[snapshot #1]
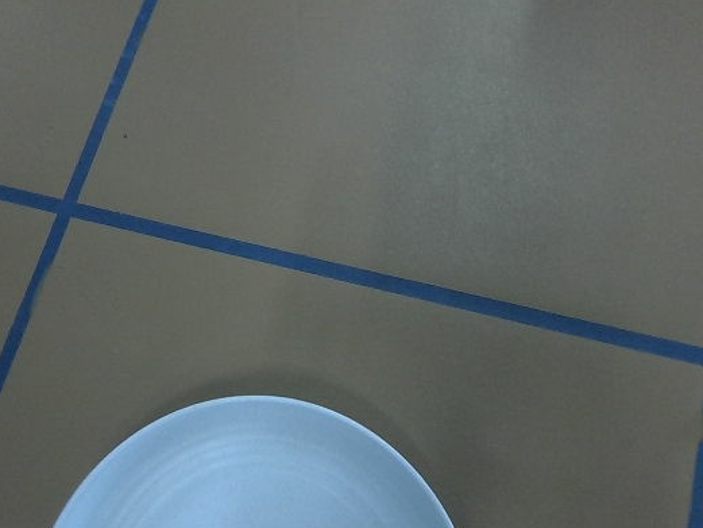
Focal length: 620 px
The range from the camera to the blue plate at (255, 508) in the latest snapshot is 339 mm.
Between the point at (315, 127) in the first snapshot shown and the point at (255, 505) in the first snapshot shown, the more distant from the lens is the point at (315, 127) in the first snapshot shown.
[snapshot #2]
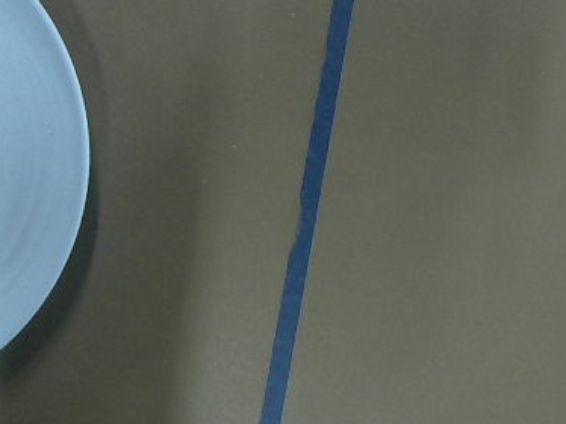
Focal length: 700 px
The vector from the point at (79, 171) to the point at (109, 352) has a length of 90 mm.
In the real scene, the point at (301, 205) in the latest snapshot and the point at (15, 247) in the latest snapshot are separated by 136 mm, point to point.
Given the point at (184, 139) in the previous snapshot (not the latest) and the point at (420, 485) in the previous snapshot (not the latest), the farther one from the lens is the point at (184, 139) in the previous snapshot (not the latest).
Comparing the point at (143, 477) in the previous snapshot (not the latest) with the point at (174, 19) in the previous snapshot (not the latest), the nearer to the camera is the point at (143, 477) in the previous snapshot (not the latest).
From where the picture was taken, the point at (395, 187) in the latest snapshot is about 336 mm away.
